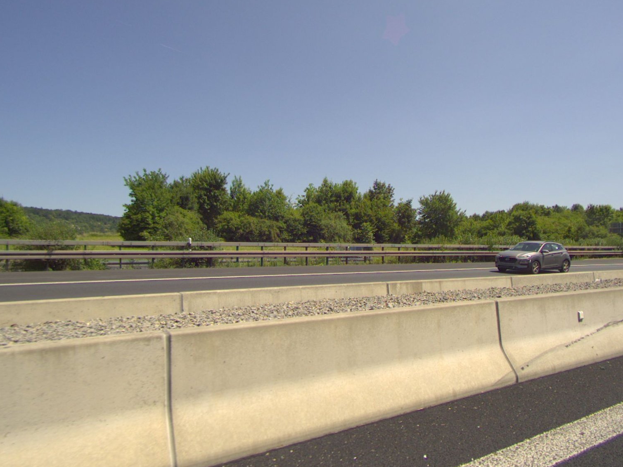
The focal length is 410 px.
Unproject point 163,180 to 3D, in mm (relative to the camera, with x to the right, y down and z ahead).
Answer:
(-15330, -5240, 41628)

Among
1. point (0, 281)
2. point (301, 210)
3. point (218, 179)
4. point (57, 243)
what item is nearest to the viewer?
point (0, 281)

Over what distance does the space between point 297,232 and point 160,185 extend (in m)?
15.5

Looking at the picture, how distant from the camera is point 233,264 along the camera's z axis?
19.0 meters

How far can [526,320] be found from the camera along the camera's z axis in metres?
4.81

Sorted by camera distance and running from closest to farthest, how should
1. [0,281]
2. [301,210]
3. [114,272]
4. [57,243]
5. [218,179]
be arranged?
[0,281] → [114,272] → [57,243] → [301,210] → [218,179]

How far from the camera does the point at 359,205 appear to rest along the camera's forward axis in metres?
51.8

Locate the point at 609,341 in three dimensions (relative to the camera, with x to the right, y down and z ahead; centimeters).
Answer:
(393, 138, 552)

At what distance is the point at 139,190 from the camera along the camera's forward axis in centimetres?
3937

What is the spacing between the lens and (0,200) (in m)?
65.8

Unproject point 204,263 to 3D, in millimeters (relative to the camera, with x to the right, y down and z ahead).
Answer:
(-5113, 1370, 19167)

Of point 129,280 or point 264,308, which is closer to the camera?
point 264,308

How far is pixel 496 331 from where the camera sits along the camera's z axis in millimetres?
4479

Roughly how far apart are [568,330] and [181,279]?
10.5 meters

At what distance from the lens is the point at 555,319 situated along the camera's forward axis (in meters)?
5.12

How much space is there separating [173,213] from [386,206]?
27.2m

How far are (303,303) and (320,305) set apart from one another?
0.48 meters

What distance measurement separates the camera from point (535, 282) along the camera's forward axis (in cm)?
912

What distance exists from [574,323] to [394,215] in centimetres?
5023

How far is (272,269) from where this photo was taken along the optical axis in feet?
54.9

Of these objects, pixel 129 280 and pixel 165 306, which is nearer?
pixel 165 306

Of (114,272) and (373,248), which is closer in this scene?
(114,272)

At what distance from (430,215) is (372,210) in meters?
10.0
